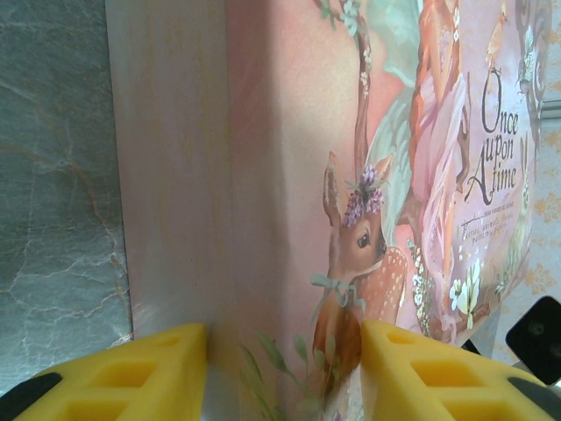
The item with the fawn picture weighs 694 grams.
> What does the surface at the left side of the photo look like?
It is a grey-green, marbled surface with pale veins running through it.
> Distance from the spot at (321,14) to the grey marbled table near (53,175)? (in mm)
roughly 95 mm
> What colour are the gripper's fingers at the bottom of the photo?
The gripper's fingers are yellow with black parts.
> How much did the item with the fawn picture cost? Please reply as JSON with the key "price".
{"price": "can't tell from the photo"}
> Which sits further from the lens, the spot at (451,273) or the spot at (48,138)?
the spot at (451,273)
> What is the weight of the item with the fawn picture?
The item with the fawn picture weighs 694 grams.
> Find the distance between the spot at (399,324) and the camera. (in mm)
roughly 107 mm
